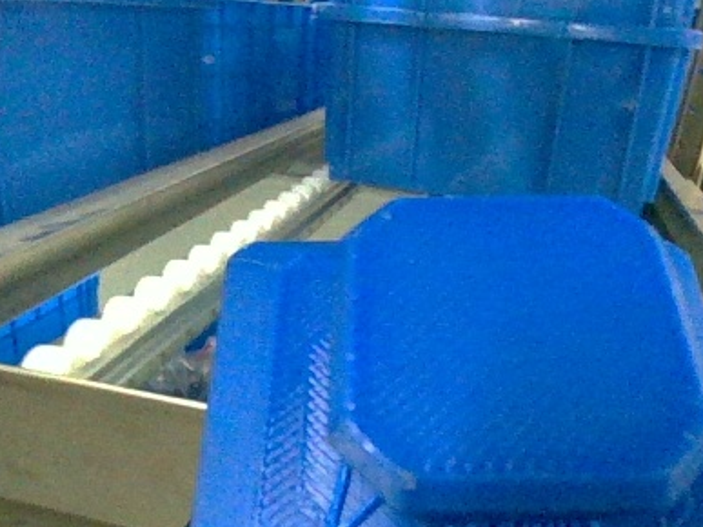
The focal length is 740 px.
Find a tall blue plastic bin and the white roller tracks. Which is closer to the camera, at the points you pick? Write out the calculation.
Tall blue plastic bin: pixel (507, 40), depth ≈ 66.1 cm
White roller tracks: pixel (186, 282), depth ≈ 49.1 cm
Compare the depths: 49.1 < 66.1
Closer to the camera: white roller tracks
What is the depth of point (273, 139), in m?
0.842
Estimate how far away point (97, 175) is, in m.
0.619
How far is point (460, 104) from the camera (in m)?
0.695
